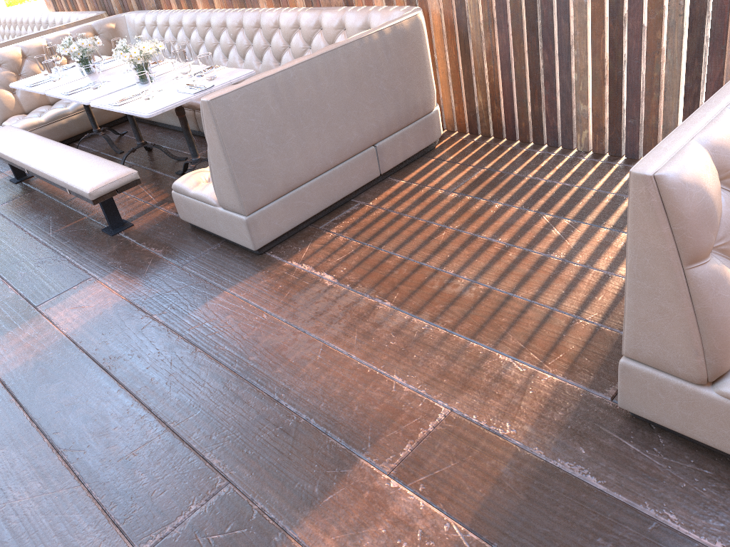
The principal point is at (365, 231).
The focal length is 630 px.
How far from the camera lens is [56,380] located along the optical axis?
2.66 meters

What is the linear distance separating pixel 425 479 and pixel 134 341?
1.54 m

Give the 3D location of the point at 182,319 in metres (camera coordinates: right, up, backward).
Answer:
(-0.84, -0.41, -2.90)

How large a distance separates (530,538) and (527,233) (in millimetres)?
1581

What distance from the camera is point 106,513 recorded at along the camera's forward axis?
202 cm

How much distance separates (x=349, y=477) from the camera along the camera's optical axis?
1953 mm

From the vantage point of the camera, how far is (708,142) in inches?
64.0

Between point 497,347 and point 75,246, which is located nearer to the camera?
point 497,347

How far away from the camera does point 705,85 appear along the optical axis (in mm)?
3064

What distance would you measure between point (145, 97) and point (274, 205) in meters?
1.24

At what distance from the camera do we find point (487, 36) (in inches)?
147

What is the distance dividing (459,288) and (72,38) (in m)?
4.07

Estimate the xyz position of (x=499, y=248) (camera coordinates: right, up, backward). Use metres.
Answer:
(0.62, -0.08, -2.92)

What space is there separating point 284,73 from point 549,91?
60.7 inches

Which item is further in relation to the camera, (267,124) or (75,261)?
(75,261)

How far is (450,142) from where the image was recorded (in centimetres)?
413

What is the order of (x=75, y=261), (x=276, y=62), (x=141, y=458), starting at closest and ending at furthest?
(x=141, y=458) → (x=75, y=261) → (x=276, y=62)

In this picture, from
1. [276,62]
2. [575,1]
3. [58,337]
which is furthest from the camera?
[276,62]

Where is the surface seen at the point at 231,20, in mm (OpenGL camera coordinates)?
(-1084, 1710, -5114)

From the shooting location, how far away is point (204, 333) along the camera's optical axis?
9.07 ft

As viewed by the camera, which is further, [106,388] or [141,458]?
[106,388]

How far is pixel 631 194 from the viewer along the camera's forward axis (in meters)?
1.57

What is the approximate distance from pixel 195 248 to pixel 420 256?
1.30 metres
